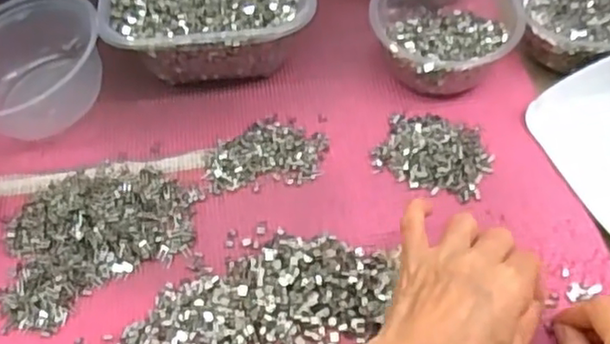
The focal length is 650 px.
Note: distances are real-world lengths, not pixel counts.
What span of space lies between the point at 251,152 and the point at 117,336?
0.165 m

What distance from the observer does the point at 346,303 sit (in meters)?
0.427

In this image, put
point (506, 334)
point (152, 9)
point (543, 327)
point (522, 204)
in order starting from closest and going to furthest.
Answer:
point (506, 334)
point (543, 327)
point (522, 204)
point (152, 9)

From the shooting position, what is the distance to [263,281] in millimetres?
437

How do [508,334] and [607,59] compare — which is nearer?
[508,334]

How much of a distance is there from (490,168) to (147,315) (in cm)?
26.8

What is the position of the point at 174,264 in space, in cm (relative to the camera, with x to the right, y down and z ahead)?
(-9.2, 6.4, 45.2)

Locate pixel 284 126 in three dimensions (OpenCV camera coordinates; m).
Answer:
(-0.016, -0.036, 0.513)

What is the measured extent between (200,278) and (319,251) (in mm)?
84

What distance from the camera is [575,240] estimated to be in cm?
45.5

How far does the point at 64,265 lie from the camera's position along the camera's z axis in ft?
1.476

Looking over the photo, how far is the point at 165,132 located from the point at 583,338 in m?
0.337

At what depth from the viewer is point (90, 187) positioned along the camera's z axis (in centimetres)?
48.2

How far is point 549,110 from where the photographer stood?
0.508 meters

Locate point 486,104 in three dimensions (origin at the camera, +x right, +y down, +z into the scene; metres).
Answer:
(0.146, -0.055, 0.523)

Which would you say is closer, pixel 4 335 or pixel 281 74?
pixel 4 335

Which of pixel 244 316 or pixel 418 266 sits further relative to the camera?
pixel 244 316

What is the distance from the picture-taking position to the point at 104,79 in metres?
0.531

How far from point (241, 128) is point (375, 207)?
12.7cm

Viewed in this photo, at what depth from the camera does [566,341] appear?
0.392 meters

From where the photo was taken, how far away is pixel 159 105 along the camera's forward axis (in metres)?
0.542

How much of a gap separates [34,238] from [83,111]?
120 millimetres

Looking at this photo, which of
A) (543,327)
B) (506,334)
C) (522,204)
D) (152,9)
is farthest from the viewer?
(152,9)
